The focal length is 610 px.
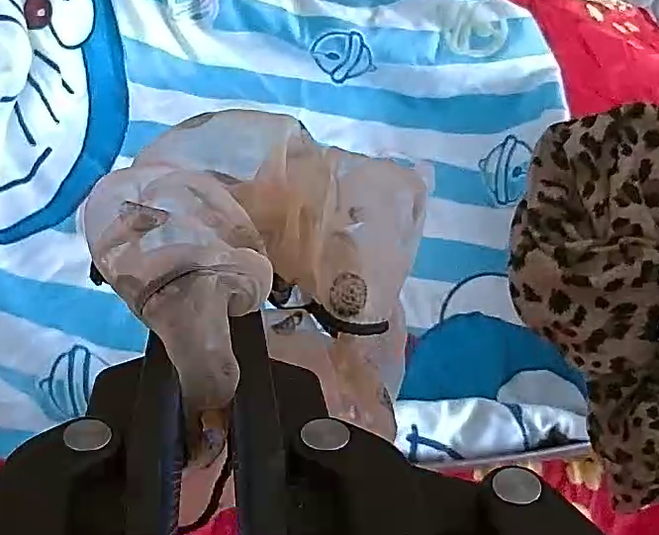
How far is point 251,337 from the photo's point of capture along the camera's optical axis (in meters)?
0.10

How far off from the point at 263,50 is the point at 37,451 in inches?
9.90

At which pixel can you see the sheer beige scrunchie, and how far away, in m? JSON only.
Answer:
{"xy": [252, 230], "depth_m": 0.107}

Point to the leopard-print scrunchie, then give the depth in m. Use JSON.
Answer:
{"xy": [638, 271], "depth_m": 0.125}

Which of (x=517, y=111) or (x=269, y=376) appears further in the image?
(x=517, y=111)

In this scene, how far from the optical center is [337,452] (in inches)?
3.25

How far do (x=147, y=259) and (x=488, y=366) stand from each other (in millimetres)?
202

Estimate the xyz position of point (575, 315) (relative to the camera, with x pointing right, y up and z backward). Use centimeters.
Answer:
(5.8, -1.3, -13.5)

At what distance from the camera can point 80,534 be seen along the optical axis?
0.07m

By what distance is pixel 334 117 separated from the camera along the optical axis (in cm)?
29.5

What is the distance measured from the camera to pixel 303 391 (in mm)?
95

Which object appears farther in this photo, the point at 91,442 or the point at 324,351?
the point at 324,351

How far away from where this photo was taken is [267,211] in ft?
0.36

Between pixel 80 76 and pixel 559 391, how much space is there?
0.25 metres

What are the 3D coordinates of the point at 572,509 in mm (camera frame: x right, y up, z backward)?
(33, -33, -72)

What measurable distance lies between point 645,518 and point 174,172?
27.6 centimetres

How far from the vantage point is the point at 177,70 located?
269mm

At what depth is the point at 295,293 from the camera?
11.5 centimetres

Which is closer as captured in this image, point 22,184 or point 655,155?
point 655,155

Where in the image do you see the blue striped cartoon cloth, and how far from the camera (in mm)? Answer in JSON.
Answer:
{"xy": [223, 72], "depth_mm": 281}
